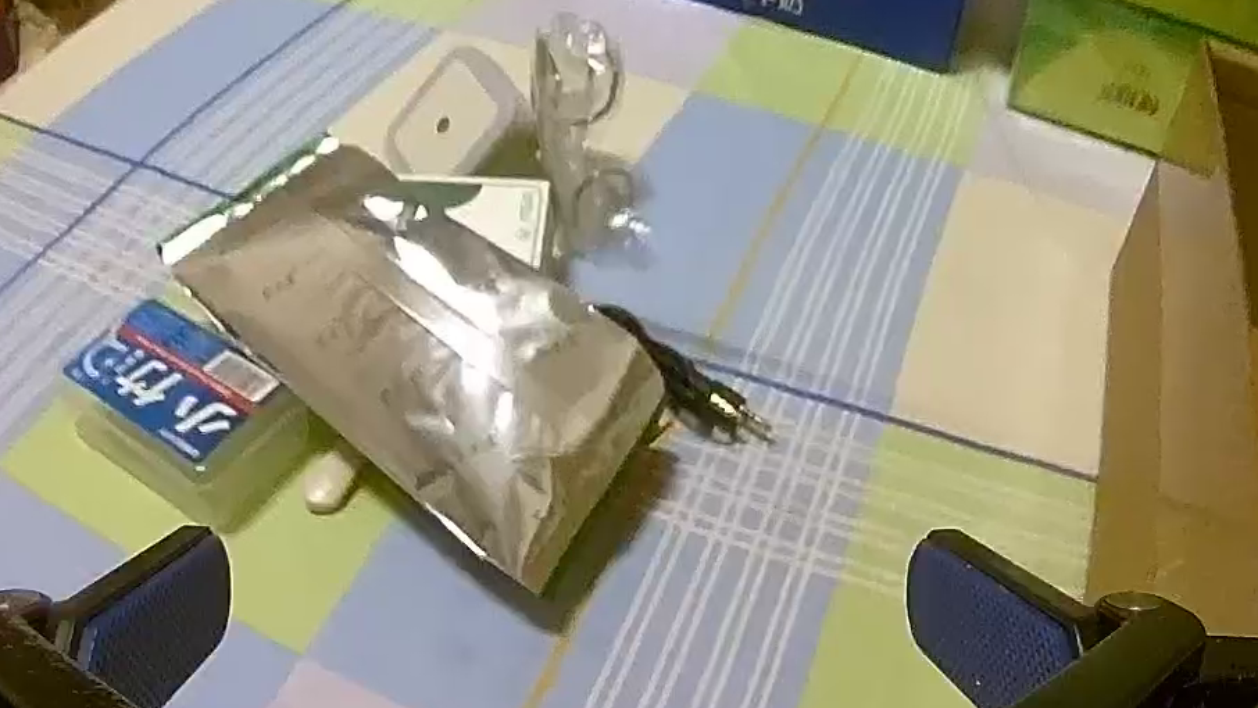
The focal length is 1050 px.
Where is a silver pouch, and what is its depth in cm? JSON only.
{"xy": [475, 378], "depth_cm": 31.2}
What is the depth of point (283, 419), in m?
0.341
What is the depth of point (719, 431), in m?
0.371
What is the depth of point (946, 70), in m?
0.548
